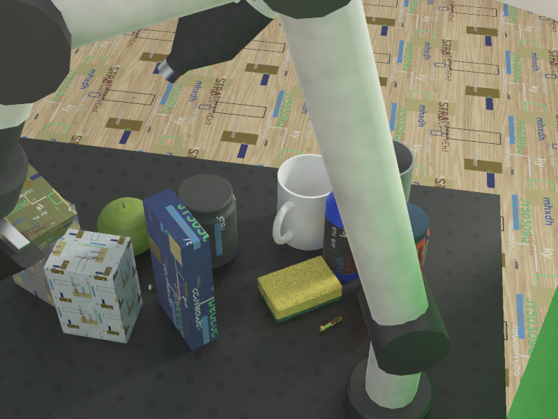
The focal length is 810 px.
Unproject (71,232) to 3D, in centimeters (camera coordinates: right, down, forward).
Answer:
(-24.7, 2.8, 96.1)

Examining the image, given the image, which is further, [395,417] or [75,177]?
[75,177]

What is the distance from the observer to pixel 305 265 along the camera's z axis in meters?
1.058

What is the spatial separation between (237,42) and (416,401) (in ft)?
1.540

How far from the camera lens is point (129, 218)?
105.5 centimetres

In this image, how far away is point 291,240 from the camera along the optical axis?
1109 millimetres

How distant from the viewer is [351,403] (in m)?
0.908

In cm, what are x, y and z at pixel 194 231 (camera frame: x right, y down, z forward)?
(-9.2, 2.4, 88.1)

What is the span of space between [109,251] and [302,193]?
12.62 inches

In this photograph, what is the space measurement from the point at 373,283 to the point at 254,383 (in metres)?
0.281

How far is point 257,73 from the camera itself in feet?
9.511

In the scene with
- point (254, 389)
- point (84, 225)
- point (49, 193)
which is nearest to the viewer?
point (49, 193)

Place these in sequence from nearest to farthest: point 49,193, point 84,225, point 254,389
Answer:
point 49,193, point 254,389, point 84,225

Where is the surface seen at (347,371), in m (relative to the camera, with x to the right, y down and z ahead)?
(0.082, 0.195, 0.974)

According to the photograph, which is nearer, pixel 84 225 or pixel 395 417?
pixel 395 417

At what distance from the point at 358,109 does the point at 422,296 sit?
10.22 inches

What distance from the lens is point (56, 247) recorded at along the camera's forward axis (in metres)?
0.944

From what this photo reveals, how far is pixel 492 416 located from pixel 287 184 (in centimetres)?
40.7

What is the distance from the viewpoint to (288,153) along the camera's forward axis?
2.590m

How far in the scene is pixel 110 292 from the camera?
933mm

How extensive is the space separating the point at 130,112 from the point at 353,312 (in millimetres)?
1862

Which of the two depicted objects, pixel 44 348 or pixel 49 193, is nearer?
pixel 49 193

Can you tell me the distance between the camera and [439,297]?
41.56 inches
